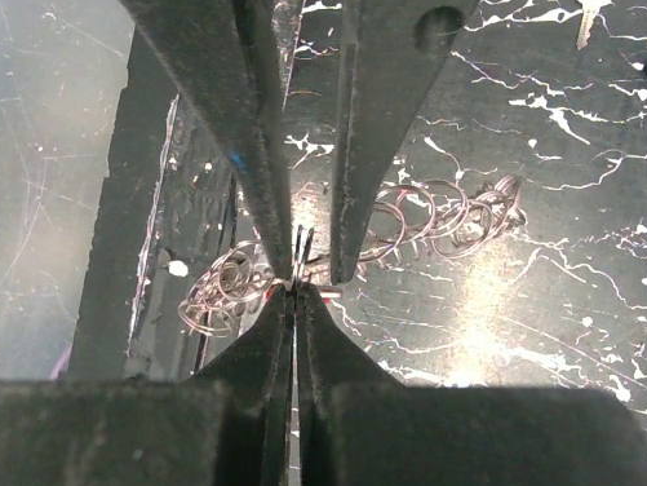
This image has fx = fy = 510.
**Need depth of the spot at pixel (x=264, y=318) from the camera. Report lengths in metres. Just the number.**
0.113

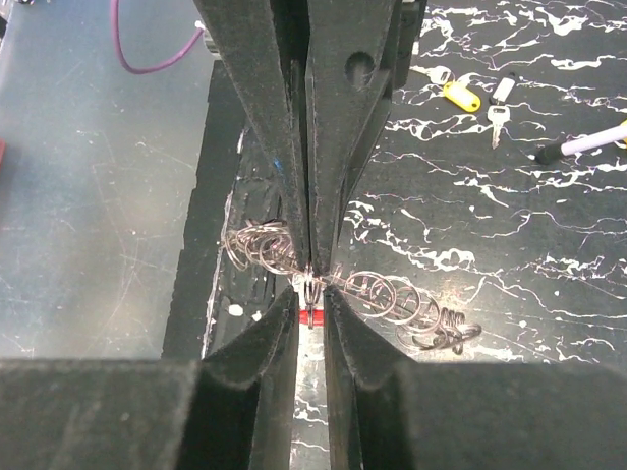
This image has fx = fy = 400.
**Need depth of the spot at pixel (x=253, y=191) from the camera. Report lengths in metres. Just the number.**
0.511

